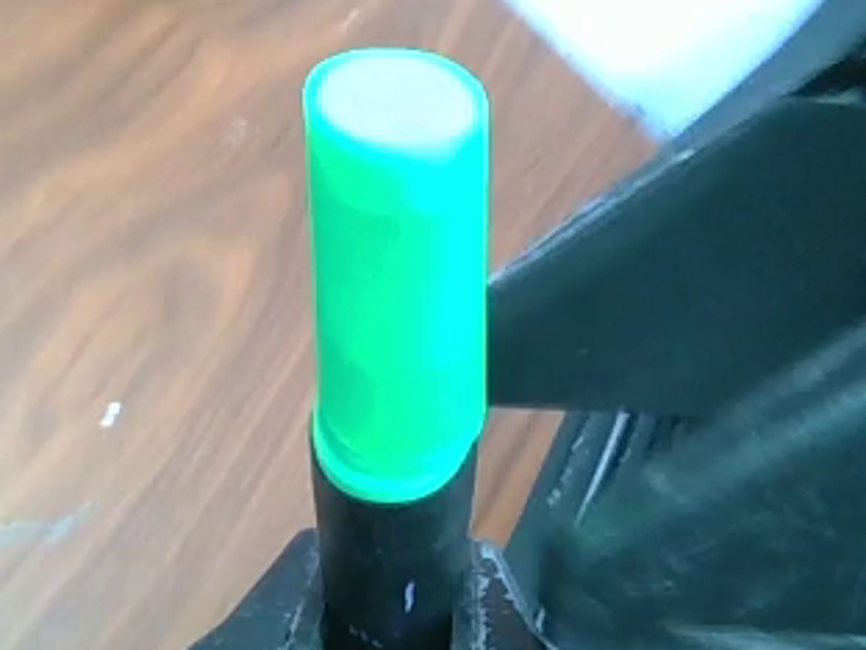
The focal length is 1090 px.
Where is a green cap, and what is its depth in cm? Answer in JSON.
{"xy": [392, 118], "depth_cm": 8.7}
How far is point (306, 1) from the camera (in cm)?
56.8
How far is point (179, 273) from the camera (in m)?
0.434
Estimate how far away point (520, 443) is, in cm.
50.7
